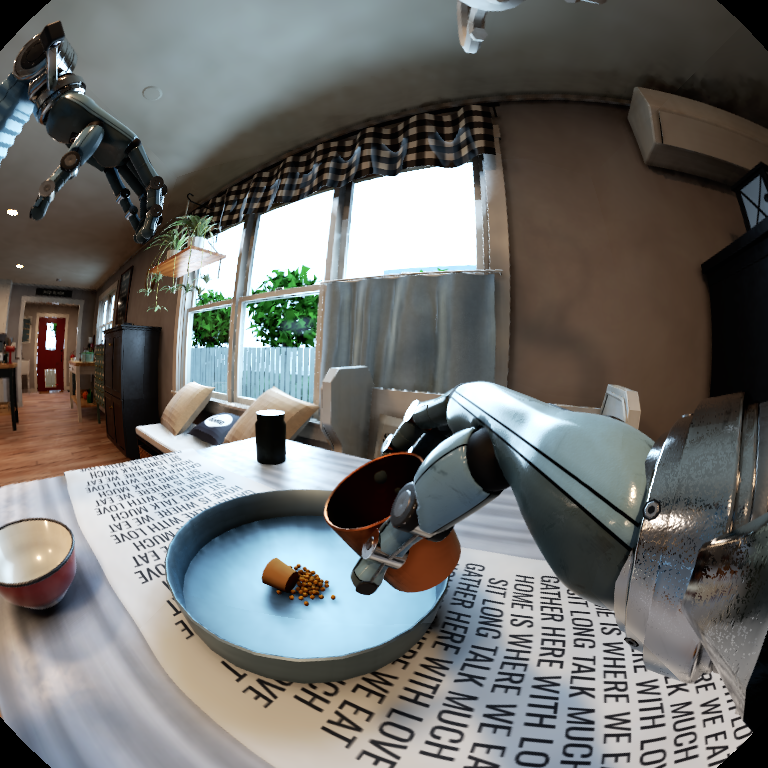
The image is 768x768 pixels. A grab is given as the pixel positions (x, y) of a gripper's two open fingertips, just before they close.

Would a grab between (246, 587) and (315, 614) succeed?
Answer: No

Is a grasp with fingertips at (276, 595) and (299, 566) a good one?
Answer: Yes

